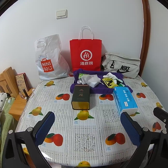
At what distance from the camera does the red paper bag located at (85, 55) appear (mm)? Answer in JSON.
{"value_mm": 556}
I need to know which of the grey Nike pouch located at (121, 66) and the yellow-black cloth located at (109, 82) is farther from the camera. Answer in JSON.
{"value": "grey Nike pouch"}
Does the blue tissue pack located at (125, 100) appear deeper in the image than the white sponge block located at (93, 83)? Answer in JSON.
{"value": false}
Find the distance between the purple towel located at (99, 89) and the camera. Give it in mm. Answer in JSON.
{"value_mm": 437}
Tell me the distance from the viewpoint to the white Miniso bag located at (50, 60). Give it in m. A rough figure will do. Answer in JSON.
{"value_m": 0.47}
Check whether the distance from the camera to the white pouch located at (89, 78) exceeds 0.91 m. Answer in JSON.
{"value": false}
